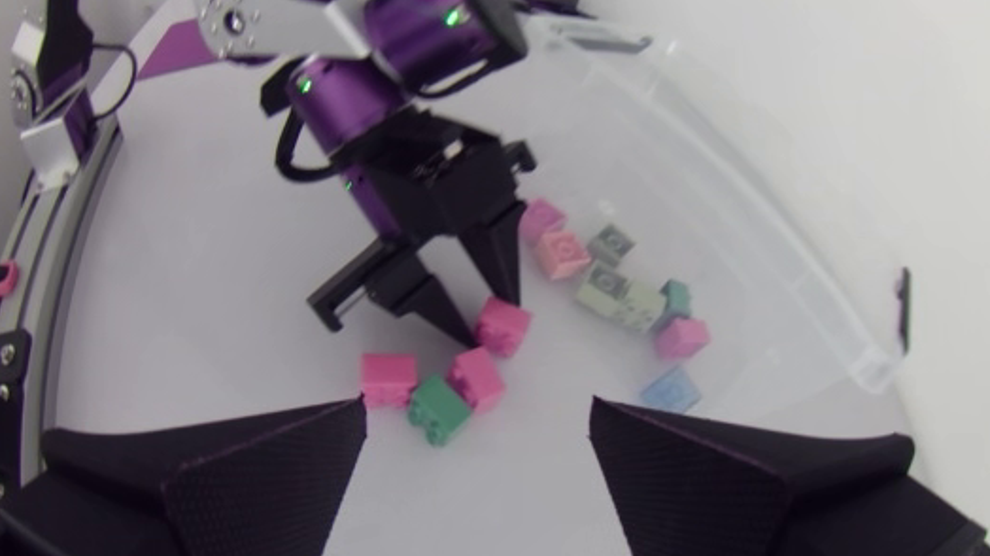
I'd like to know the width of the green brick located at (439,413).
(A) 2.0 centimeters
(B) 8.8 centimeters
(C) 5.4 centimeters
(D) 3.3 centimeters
D
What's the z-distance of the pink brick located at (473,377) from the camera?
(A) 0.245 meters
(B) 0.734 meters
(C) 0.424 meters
A
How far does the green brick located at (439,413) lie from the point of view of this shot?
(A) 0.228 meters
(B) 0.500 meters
A
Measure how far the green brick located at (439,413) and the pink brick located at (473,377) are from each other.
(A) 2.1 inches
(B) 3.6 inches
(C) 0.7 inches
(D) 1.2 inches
D
